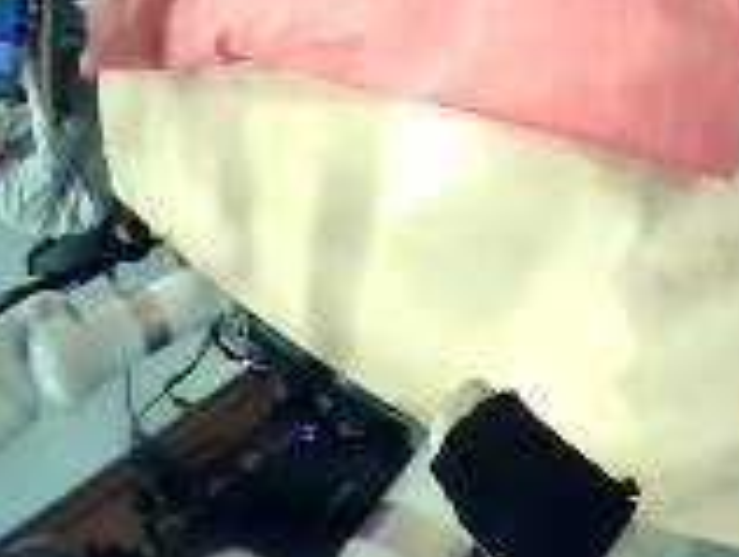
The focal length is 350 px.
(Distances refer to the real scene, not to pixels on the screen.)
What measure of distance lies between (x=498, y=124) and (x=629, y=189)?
8.2 cm

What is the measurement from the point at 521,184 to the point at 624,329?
11.1 centimetres

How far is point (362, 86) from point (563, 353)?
8.63 inches

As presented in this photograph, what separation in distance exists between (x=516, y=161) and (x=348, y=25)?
0.13 metres

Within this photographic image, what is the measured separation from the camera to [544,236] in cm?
19.1

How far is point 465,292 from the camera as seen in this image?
0.24 metres

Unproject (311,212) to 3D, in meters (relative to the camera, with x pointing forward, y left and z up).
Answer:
(0.310, 0.053, 0.057)

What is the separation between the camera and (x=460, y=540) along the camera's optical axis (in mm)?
271

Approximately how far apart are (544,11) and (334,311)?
29.8 centimetres

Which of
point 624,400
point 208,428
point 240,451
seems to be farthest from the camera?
point 208,428

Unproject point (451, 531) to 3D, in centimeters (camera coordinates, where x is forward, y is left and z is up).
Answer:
(27.1, -6.2, -22.3)

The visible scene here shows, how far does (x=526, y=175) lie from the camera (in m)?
0.18

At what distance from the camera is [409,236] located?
0.831 feet

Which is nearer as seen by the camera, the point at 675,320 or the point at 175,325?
the point at 675,320

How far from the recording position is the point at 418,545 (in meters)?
0.26

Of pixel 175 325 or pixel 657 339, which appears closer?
pixel 657 339

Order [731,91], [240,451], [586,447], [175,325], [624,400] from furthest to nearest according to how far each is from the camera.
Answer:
1. [175,325]
2. [240,451]
3. [586,447]
4. [624,400]
5. [731,91]

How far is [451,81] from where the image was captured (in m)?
0.17

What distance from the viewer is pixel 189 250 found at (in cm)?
52.4

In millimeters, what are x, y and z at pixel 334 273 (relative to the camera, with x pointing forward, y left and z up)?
(324, 32, 4)

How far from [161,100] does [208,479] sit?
479 millimetres

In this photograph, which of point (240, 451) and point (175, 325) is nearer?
point (240, 451)

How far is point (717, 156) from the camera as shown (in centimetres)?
10.3
